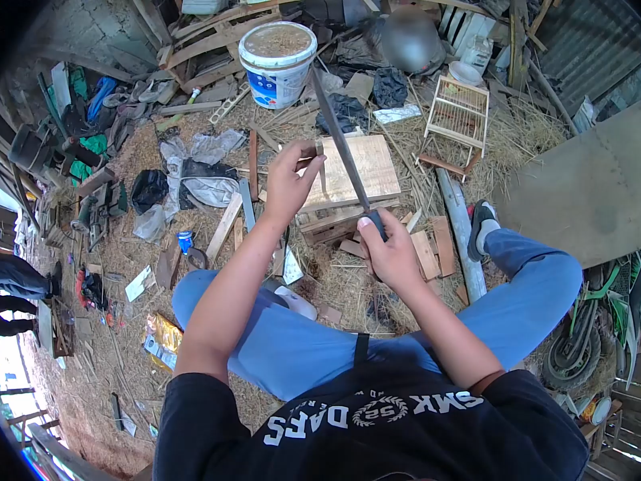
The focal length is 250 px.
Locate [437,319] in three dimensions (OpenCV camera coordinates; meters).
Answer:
(0.172, 0.117, 0.321)

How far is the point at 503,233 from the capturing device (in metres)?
0.659

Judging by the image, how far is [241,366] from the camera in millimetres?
378

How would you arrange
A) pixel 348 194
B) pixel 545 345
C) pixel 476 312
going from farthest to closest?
1. pixel 545 345
2. pixel 348 194
3. pixel 476 312

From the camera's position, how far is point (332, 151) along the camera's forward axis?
0.670 meters

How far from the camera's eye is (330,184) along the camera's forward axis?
2.132ft

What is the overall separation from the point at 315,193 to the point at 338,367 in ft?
1.392

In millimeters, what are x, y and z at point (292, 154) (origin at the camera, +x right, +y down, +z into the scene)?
(-44, -133, 364)

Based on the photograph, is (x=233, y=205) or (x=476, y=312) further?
(x=233, y=205)

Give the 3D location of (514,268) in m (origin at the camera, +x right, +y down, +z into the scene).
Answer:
(0.512, 0.073, 0.501)

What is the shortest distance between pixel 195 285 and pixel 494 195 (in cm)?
112.2

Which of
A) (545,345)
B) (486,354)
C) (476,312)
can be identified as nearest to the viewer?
(486,354)

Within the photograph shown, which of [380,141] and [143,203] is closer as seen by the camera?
[380,141]

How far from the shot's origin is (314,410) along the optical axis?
0.248 m

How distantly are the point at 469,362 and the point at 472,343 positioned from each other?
0.032m

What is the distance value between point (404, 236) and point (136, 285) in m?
1.125

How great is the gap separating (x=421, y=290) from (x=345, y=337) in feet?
0.697

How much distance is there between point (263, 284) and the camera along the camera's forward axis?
32.77 inches

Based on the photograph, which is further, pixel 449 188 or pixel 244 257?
pixel 449 188

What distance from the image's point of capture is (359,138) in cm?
67.5

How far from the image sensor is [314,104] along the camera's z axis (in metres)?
0.970

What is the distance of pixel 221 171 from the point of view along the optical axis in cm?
91.9

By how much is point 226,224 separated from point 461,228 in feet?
2.988
